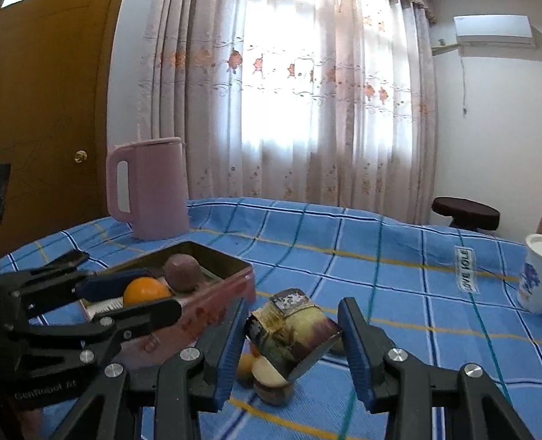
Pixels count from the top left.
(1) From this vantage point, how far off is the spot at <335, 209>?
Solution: Approximately 50.8 centimeters.
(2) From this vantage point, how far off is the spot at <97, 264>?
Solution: Approximately 40.2 centimeters.
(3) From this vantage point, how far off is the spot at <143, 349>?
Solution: Approximately 19.3 centimeters.
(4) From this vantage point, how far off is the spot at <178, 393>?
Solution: Approximately 5.8 centimeters.
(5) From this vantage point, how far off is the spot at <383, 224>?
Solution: Approximately 43.9 centimeters.
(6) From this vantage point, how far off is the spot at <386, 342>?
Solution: Approximately 8.0 centimeters.
